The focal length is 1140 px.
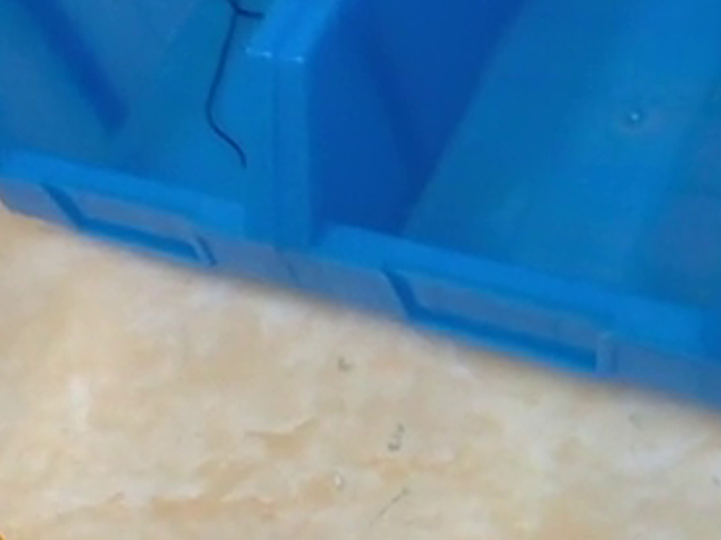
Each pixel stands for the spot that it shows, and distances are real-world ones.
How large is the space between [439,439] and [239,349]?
8.9cm

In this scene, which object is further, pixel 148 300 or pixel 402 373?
pixel 148 300

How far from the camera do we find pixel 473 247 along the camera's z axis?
445 millimetres

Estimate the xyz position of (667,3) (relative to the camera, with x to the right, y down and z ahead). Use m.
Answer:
(0.112, -0.099, 0.483)

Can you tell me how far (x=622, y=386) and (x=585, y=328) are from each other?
0.051 meters

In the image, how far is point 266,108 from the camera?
14.94 inches

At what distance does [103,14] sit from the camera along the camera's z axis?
0.499 meters

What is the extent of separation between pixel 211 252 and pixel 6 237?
13.2 cm

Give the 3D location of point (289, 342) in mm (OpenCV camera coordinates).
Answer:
(-28, 28, 445)

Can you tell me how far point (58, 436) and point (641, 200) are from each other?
0.236 meters

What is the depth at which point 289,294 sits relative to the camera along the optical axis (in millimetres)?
458

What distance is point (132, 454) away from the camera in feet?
1.427

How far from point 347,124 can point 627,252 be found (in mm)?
110

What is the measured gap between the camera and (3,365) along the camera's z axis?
475mm

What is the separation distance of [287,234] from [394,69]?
71mm

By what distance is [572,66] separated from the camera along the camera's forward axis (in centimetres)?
47.9

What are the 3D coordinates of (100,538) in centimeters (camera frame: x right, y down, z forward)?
(-9.8, 10.2, 41.9)

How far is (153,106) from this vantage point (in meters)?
0.527

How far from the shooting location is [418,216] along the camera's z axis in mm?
459
